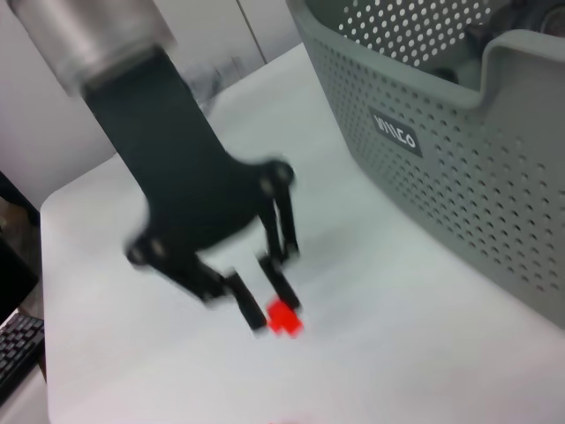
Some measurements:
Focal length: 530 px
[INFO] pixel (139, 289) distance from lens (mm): 489
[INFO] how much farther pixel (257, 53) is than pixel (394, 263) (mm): 372
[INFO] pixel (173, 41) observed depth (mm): 688
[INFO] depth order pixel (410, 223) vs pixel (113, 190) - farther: pixel (113, 190)
